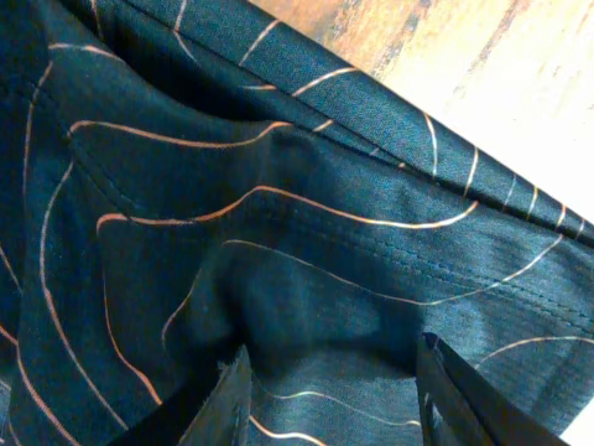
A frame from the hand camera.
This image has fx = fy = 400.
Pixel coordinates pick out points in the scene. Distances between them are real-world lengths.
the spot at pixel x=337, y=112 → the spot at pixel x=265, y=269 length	1.5 inches.
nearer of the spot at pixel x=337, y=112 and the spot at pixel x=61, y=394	The spot at pixel x=337, y=112.
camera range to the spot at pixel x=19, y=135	3.3 inches.
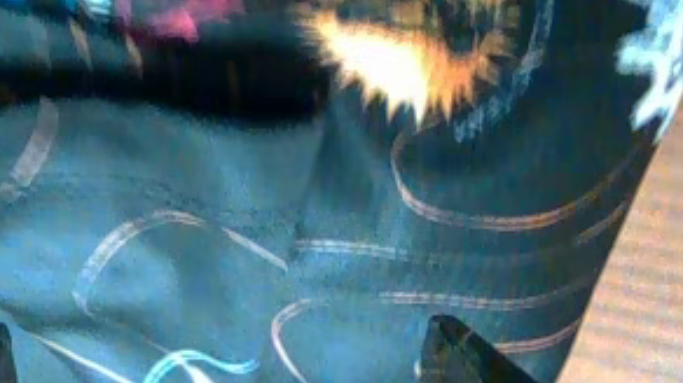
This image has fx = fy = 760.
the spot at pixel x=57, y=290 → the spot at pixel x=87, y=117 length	1.4 inches.
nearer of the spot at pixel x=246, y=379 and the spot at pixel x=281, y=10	The spot at pixel x=281, y=10.
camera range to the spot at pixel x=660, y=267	6.7 inches.
